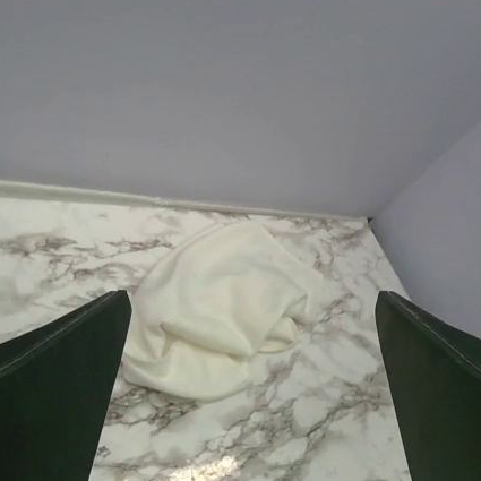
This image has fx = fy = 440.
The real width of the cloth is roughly 0.190 meters.
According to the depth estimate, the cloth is 0.644 meters from the camera.
